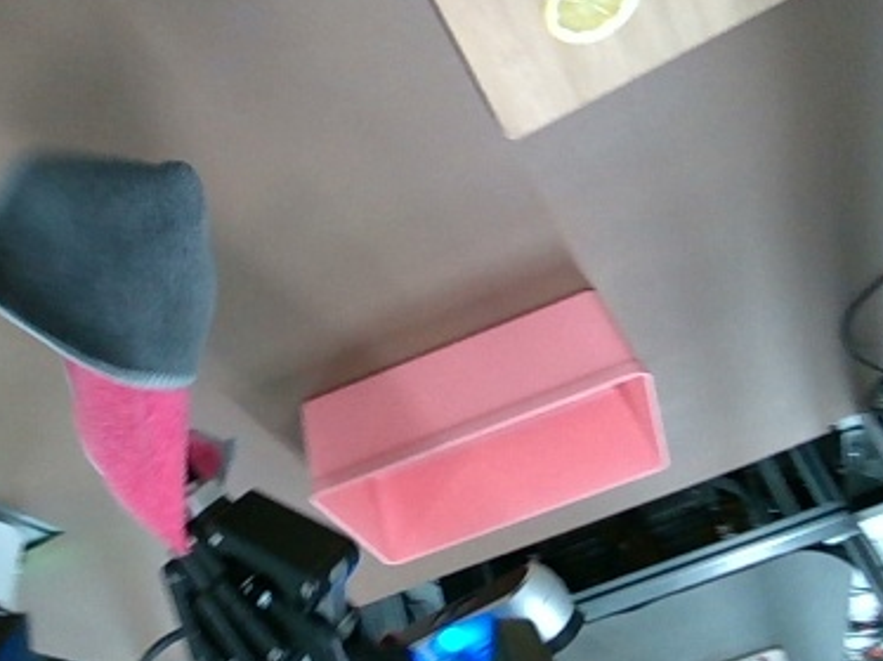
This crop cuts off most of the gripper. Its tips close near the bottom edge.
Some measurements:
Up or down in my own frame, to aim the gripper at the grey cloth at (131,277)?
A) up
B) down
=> A
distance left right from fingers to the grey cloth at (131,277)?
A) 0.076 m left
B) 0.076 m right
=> A
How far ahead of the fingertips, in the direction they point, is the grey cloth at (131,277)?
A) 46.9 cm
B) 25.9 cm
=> B
